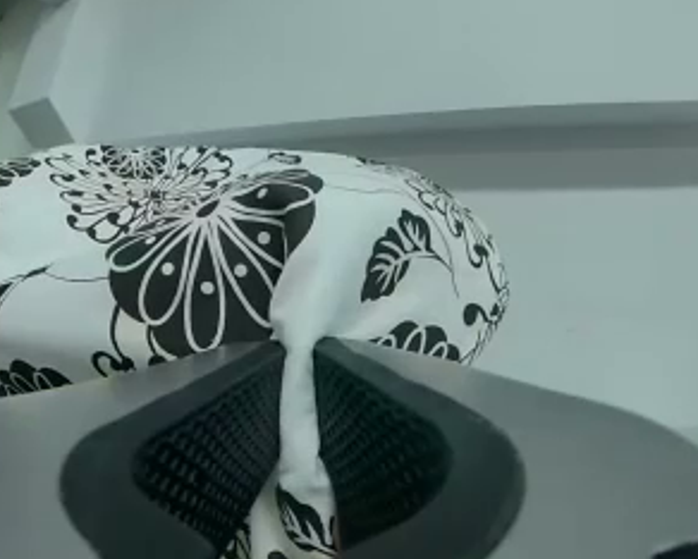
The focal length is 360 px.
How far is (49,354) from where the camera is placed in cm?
11.6

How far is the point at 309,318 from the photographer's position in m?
0.11

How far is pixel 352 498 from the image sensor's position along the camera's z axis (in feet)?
0.32

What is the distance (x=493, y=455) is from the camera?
0.06 meters

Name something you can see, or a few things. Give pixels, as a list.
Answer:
- cushion (192,249)

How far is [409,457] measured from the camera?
0.08 m

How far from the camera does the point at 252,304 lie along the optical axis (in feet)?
0.37

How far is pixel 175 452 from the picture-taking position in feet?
0.23
